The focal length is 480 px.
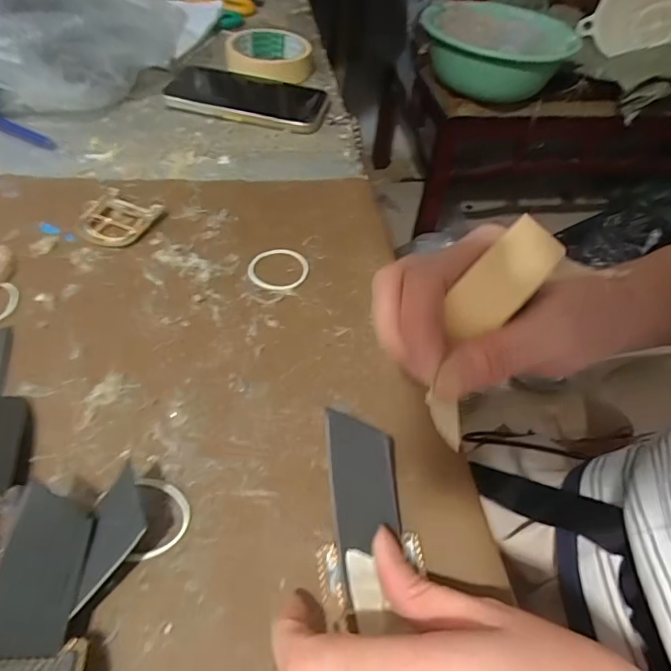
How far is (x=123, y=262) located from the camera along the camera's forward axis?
1.087 ft

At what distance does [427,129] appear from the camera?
134.1 centimetres

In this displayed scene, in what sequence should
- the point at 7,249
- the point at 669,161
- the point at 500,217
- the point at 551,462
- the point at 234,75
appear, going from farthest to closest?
the point at 500,217
the point at 669,161
the point at 234,75
the point at 551,462
the point at 7,249

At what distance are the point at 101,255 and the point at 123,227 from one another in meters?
0.031

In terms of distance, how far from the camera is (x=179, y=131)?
0.456 meters

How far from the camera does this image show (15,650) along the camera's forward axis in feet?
0.575

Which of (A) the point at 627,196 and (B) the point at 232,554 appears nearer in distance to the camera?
(B) the point at 232,554

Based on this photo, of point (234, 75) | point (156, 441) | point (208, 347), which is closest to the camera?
point (156, 441)

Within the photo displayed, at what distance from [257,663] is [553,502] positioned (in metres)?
0.253

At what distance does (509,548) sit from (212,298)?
0.931ft

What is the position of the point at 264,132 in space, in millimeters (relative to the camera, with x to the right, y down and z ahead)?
(-68, -193, 457)

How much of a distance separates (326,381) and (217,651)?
141mm

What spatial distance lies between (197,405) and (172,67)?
43.1 centimetres

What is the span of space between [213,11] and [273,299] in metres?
0.479

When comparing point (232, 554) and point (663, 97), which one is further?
point (663, 97)

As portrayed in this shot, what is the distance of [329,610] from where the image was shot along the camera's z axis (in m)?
0.207

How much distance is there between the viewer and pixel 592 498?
340mm

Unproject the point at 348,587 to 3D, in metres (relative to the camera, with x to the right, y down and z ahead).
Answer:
(0.006, 0.111, 0.211)

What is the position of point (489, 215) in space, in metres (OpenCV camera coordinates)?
(0.515, -0.403, 1.612)

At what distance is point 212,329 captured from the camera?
0.994 feet

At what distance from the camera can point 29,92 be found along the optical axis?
1.385 ft

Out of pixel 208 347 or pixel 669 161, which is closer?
pixel 208 347

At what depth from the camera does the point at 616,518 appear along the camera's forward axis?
0.309 m
